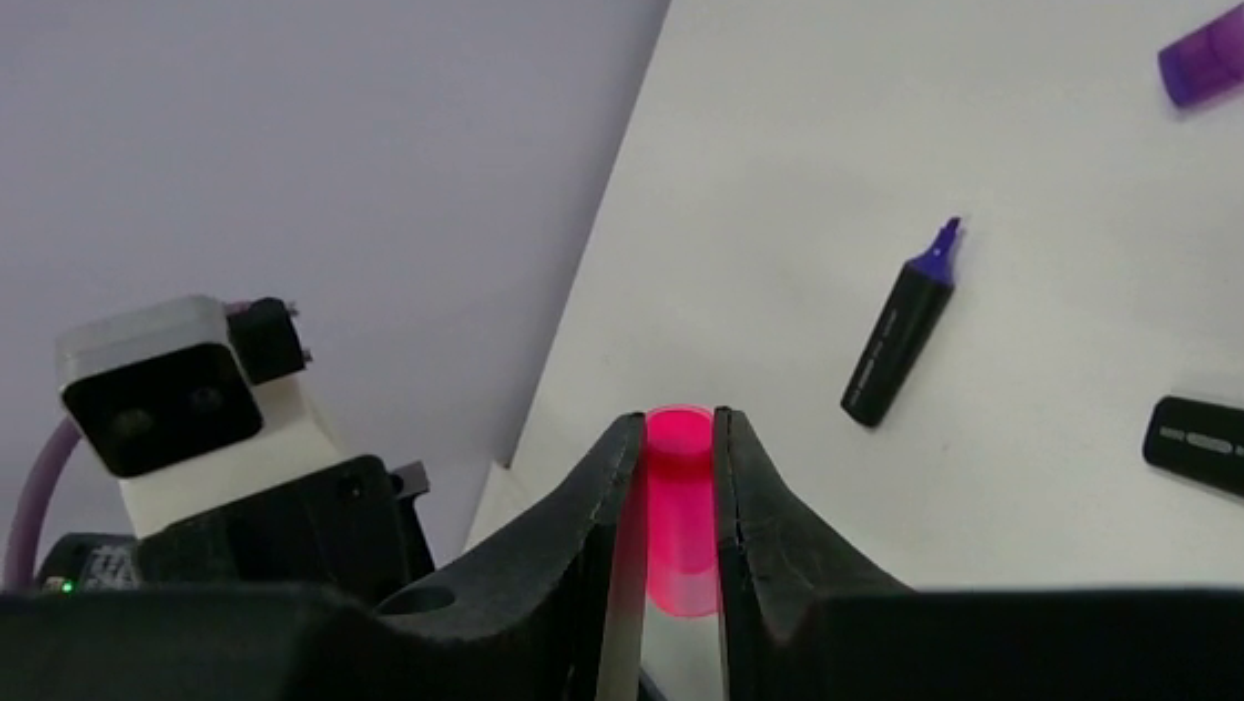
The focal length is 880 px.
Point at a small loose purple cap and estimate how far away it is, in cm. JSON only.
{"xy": [1216, 54], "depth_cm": 29.0}
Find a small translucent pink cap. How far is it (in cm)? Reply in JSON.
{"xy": [681, 504], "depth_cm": 15.2}
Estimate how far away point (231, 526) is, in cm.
22.8
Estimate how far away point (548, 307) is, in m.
0.749
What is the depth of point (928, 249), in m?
0.379
